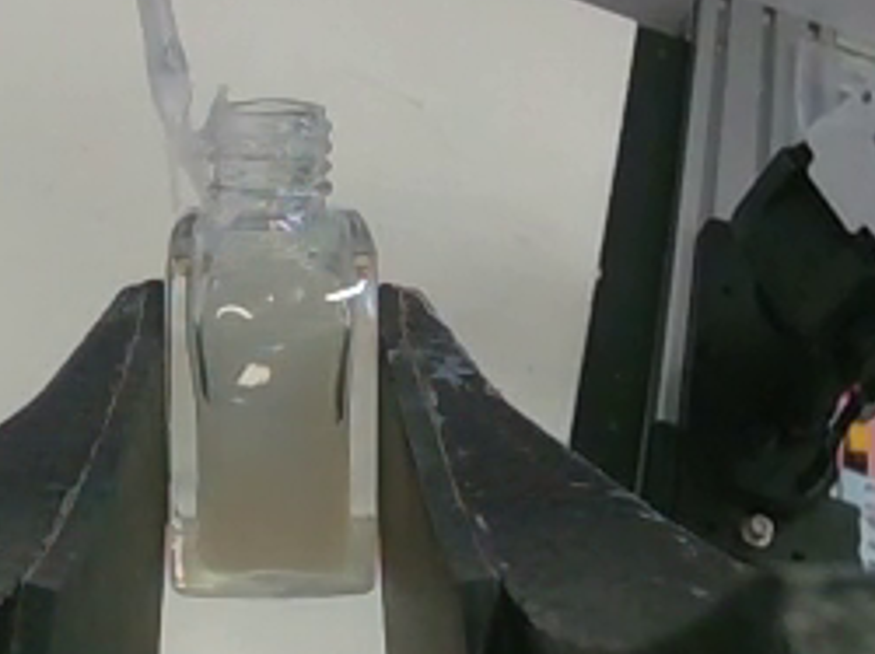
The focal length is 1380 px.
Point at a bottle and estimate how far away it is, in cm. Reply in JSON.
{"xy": [271, 271], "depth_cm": 13.0}
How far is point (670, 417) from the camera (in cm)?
62.9
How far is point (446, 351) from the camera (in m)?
0.125
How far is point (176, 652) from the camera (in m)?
0.518
